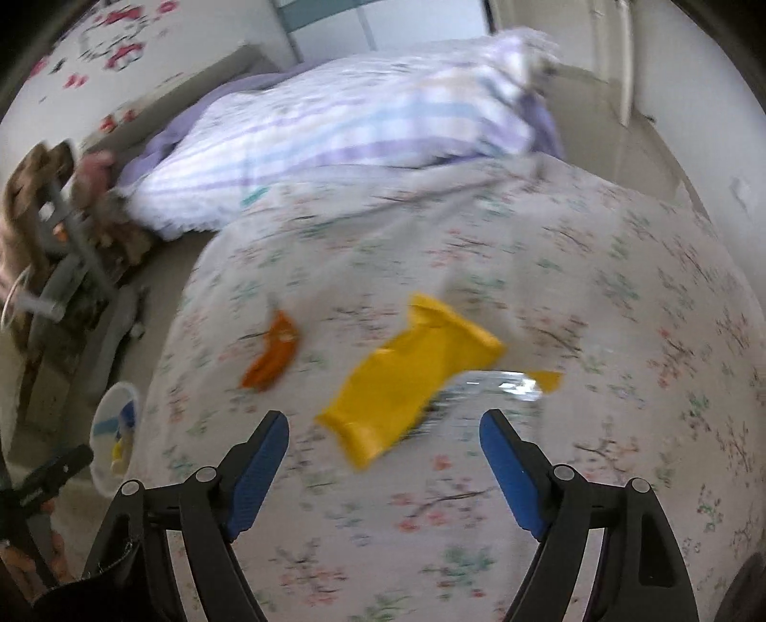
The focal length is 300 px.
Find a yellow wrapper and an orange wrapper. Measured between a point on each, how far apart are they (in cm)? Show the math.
Yellow wrapper: pixel (407, 378), depth ≈ 18.4 cm
Orange wrapper: pixel (273, 354), depth ≈ 22.7 cm
Offset across the image ≈ 10.5 cm
Depth offset = 22.7 − 18.4 = 4.3 cm
Straight-line distance = √(offset across the image² + depth offset²) = √(10.5² + 4.3²) = 11.3 cm
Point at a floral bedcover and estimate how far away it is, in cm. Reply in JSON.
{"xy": [623, 335], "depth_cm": 17.6}
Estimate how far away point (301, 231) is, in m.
0.324
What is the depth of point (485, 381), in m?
0.182
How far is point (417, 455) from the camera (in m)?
0.175
